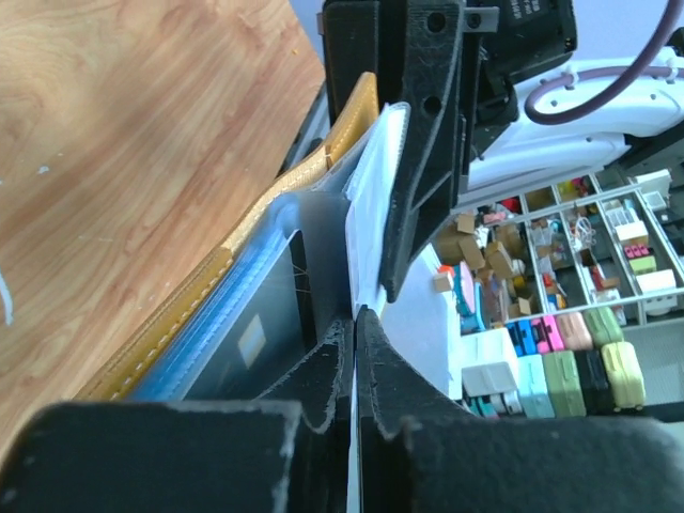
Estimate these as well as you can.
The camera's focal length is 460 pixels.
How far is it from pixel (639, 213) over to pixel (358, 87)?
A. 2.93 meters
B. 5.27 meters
B
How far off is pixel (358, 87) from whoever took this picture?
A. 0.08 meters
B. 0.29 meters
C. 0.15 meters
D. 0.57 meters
C
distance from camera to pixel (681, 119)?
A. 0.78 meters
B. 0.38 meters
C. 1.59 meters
B
